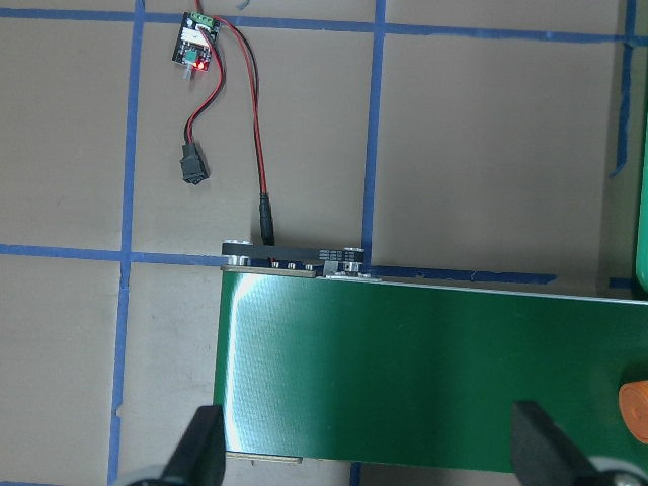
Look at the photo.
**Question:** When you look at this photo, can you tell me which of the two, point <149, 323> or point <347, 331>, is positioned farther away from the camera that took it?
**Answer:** point <149, 323>

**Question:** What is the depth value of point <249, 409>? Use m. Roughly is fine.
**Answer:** approx. 0.39 m

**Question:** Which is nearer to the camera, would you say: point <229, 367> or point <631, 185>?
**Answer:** point <229, 367>

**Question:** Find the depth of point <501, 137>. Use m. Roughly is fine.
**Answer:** approx. 0.46 m

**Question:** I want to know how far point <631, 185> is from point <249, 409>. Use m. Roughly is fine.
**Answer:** approx. 0.42 m

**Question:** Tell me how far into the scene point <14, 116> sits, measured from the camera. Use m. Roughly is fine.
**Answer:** approx. 0.47 m

